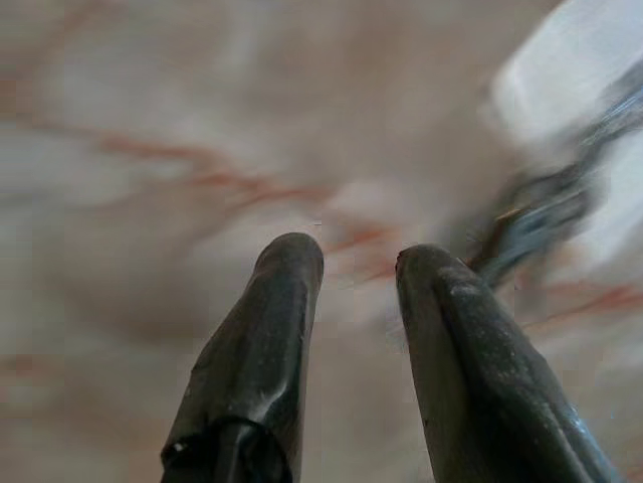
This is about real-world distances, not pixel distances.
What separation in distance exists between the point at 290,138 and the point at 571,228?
107mm

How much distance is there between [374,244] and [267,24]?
0.074 metres

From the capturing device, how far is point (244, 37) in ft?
0.346

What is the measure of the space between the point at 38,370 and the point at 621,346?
0.243 m

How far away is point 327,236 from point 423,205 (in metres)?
0.034

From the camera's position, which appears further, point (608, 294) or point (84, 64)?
point (608, 294)

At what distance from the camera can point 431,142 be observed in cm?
12.5

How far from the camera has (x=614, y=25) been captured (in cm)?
11.8

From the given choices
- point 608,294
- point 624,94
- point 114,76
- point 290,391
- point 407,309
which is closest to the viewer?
point 290,391

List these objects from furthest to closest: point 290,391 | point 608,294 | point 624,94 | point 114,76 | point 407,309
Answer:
point 608,294
point 624,94
point 114,76
point 407,309
point 290,391

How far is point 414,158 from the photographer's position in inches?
5.01

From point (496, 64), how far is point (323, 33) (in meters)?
0.052

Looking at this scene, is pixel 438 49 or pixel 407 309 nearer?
pixel 407 309

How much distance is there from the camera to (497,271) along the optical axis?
149 millimetres

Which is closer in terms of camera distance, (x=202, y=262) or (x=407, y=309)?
(x=407, y=309)

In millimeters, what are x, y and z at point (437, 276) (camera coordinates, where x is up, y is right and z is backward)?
(-7, 22, -75)

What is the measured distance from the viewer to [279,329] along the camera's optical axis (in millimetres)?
63

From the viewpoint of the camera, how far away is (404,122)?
12.1 cm

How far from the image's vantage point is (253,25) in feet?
0.343

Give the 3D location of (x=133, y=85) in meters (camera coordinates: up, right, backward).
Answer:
(0.040, -0.049, -0.106)

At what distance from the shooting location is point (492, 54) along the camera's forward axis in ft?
0.379

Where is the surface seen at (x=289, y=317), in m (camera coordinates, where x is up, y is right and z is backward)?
(-0.013, -0.005, -0.065)

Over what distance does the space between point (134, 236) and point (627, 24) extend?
16.1 cm
